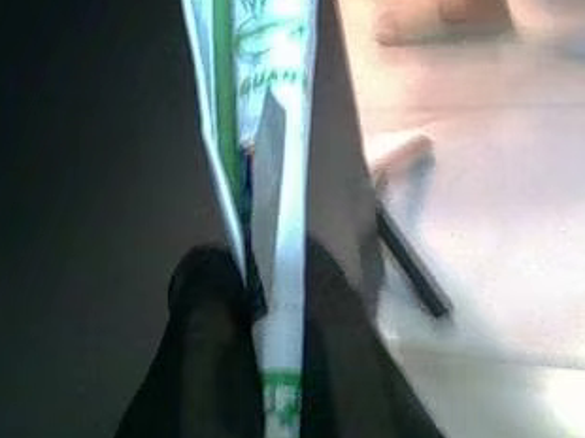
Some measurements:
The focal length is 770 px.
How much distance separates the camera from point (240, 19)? 104 millimetres
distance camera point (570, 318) 970 millimetres
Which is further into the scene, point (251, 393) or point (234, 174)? point (234, 174)
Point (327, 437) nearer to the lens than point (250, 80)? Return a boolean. true
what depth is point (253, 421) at 72 millimetres
